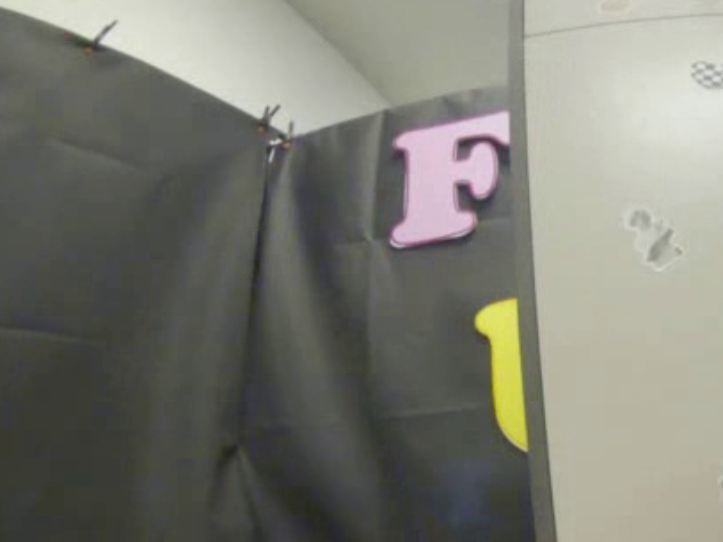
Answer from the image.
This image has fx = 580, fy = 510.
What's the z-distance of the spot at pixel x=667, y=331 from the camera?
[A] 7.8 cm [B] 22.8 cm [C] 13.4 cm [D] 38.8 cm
[D]

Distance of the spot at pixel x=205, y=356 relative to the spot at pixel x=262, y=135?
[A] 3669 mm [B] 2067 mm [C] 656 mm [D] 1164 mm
[C]

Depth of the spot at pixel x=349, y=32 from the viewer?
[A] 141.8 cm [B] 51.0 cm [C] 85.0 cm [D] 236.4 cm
[D]

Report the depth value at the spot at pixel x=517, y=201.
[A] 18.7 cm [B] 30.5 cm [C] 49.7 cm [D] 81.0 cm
[C]

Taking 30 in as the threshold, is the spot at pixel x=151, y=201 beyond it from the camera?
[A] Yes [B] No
[A]

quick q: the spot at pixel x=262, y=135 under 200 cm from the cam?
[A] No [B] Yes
[B]

